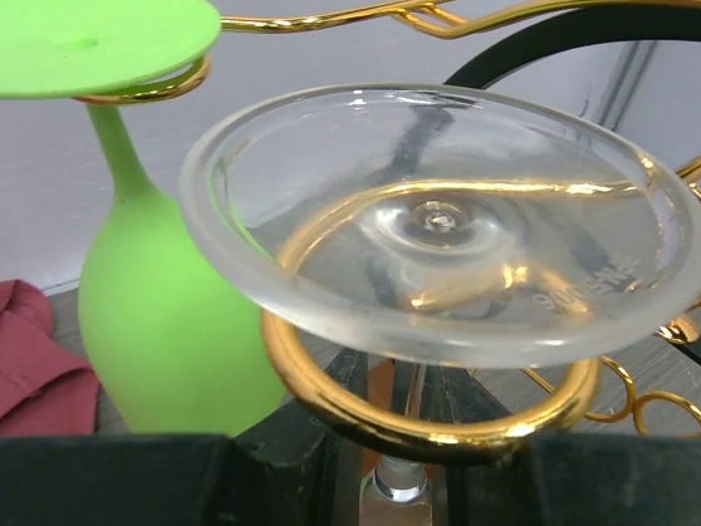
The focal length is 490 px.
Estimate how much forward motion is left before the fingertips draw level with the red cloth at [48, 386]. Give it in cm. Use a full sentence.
The axial distance from the jaws to the red cloth at [48, 386] is 7.4 centimetres.
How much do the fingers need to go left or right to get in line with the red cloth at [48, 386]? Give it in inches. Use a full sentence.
Taken left-right from the claw, the red cloth at [48, 386] is located 8.9 inches to the left.
